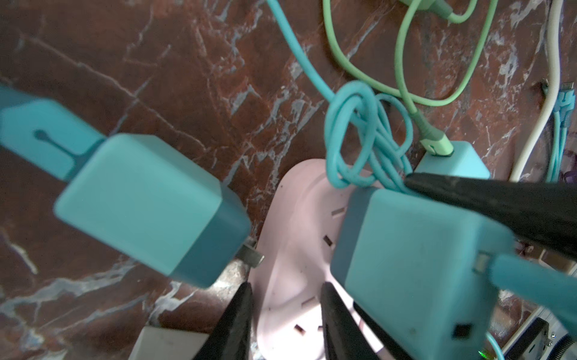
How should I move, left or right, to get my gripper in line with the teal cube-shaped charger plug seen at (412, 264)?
To bring the tool in line with the teal cube-shaped charger plug seen at (412, 264), nudge it right.
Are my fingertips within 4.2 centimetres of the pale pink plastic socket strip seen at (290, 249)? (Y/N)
Y.
